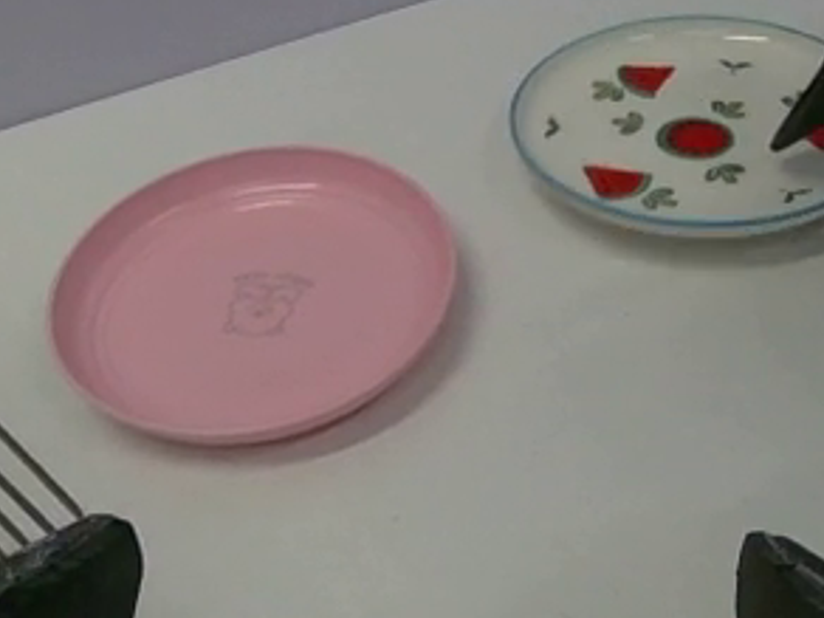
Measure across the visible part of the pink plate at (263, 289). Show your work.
Real span: about 19.7 cm
Opposite edges: (63, 360), (451, 231)
Span in the image = sqrt((451 - 63)^2 + (360 - 231)^2) = 409 px
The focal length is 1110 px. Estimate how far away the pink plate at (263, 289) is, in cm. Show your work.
Distance from the camera = focal length * real span / span in the image = 1110 * 19.7 / 409 = 53.5 cm
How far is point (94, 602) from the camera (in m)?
0.136
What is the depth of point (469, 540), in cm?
46.3
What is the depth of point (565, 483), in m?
0.477
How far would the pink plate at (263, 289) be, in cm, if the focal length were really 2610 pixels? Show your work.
Distance from the camera = focal length * real span / span in the image = 2610 * 19.7 / 409 = 125.7 cm
